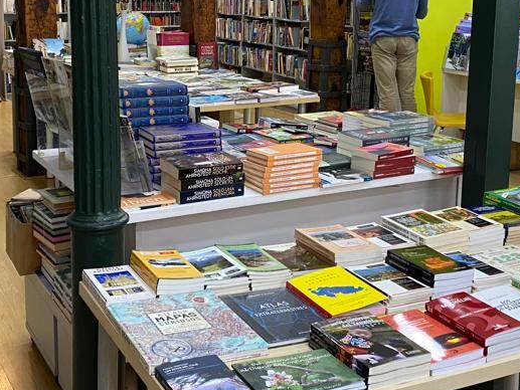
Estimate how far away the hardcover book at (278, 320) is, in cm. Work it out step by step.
Edge pixels: (238, 293), (304, 342)
Actual size ~ 19.6 cm
Size in pixels = sqrt((304 - 238)**2 + (342 - 293)**2) = 82 px
Focal length ~ 760 px
Depth = focal length * actual size / size in pixels = 760 * 19.6 / 82 = 181.7 cm
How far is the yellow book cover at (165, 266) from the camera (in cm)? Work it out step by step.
Edge pixels: (134, 270), (196, 268)
Actual size ~ 16.2 cm
Size in pixels = sqrt((196 - 134)**2 + (270 - 268)**2) = 62 px
Depth = focal length * actual size / size in pixels = 760 * 16.2 / 62 = 198.6 cm
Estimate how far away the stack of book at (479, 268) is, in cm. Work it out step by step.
Edge pixels: (446, 253), (509, 284)
Actual size ~ 18.6 cm
Size in pixels = sqrt((509 - 446)**2 + (284 - 253)**2) = 70 px
Depth = focal length * actual size / size in pixels = 760 * 18.6 / 70 = 201.9 cm
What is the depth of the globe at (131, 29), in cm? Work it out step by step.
Edge pixels: (133, 11), (133, 45)
Actual size ~ 27.0 cm
Size in pixels = 45 - 11 = 34 px
Depth = focal length * actual size / size in pixels = 760 * 27.0 / 34 = 603.5 cm
